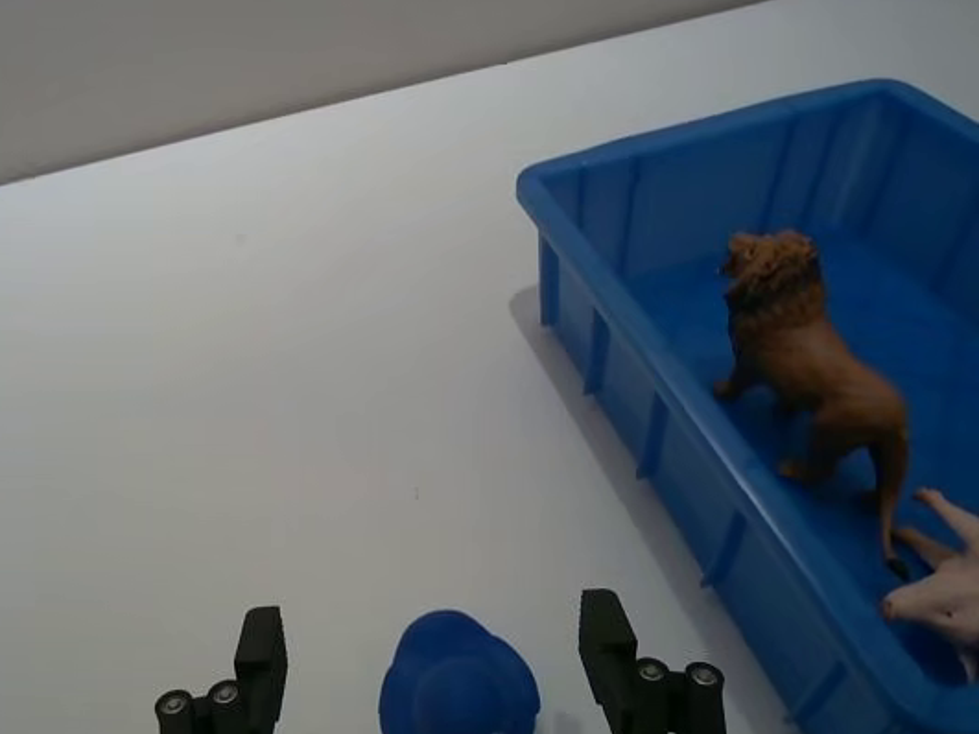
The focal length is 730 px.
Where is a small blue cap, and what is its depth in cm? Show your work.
Pixel: (460, 690)
Edge pixels: (380, 690), (537, 690)
Apparent span = 537 − 380 = 157 px
Actual span ≈ 4.4 cm
Distance = focal length × actual span / apparent span = 730 × 4.4 / 157 = 20.5 cm
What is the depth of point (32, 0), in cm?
43.1
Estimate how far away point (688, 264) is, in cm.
33.4
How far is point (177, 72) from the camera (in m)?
0.48
